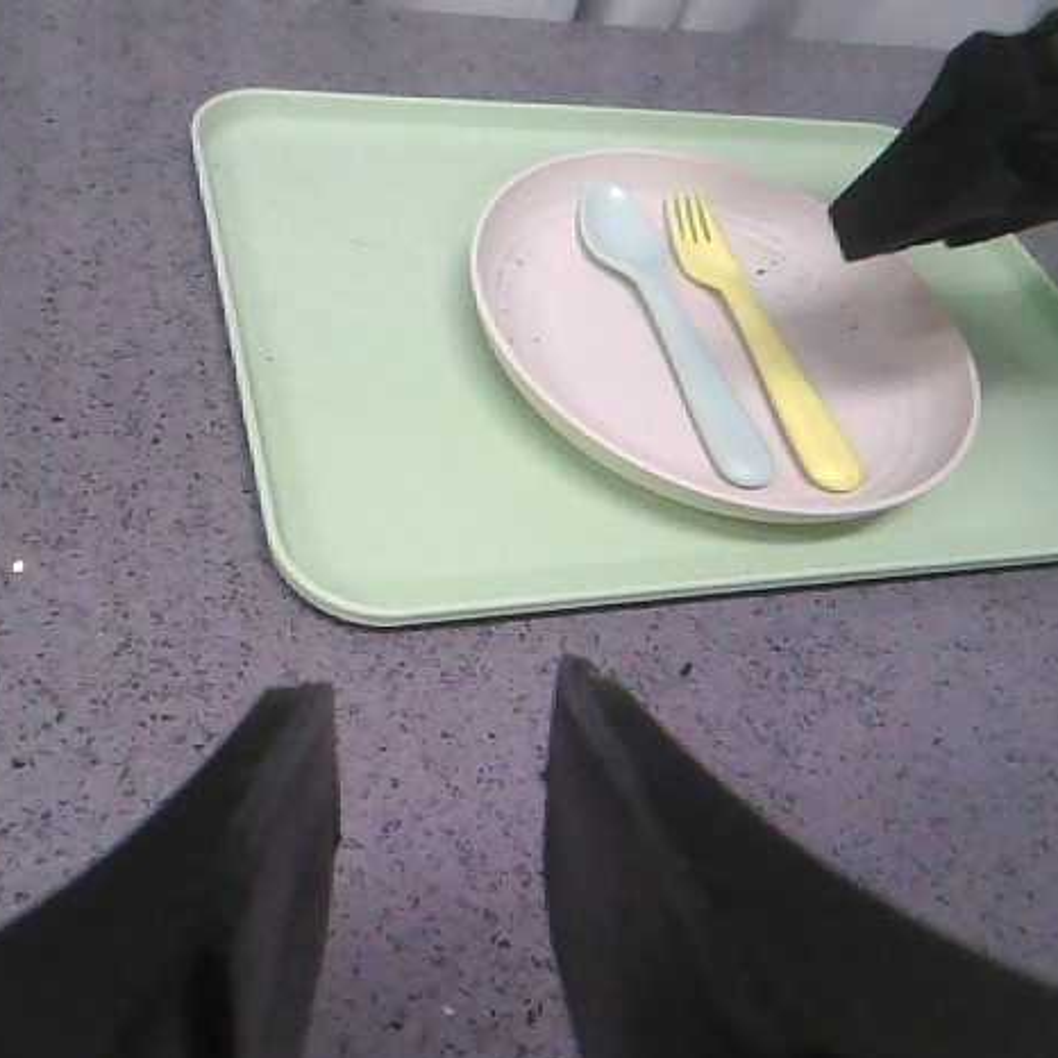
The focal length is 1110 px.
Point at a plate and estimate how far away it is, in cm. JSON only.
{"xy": [866, 328], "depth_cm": 46.6}
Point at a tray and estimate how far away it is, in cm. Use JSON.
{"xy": [423, 498], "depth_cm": 36.6}
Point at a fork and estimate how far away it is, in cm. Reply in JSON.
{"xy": [827, 455], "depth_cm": 40.5}
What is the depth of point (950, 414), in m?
0.419
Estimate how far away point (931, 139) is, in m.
0.342
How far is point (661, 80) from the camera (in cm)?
58.9
